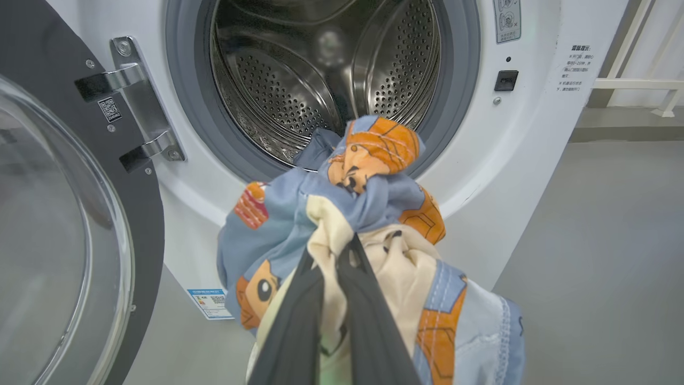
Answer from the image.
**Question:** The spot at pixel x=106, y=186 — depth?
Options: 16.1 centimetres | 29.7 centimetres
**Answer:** 16.1 centimetres

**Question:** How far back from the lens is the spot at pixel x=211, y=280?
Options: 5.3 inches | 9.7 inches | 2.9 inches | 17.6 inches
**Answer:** 17.6 inches

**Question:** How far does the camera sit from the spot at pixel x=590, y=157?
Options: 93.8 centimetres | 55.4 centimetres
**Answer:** 93.8 centimetres

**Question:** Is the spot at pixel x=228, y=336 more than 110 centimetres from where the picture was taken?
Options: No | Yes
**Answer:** No

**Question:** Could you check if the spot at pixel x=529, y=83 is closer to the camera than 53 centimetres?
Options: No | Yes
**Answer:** Yes

